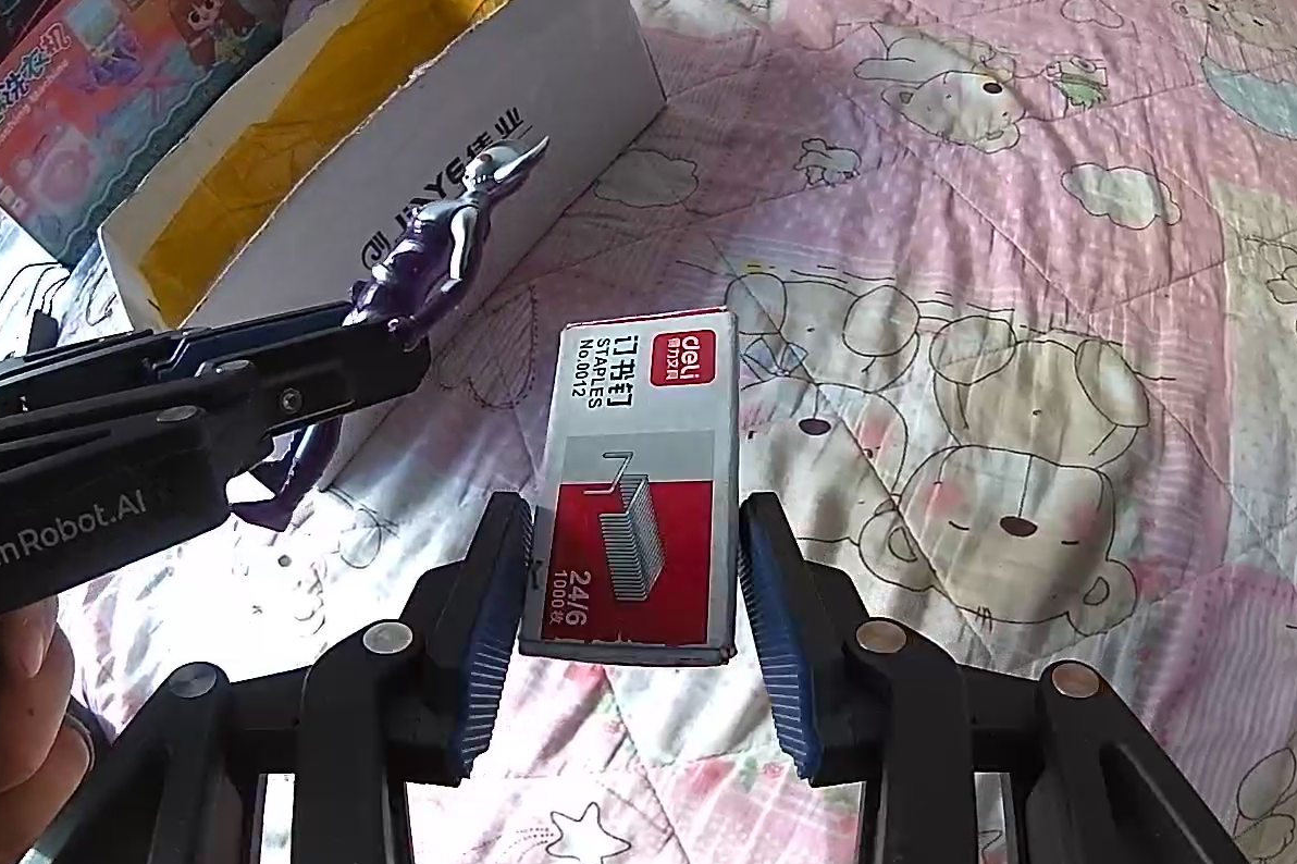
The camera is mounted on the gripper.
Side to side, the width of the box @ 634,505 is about 3.7 cm.
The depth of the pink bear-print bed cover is 21.9 cm.
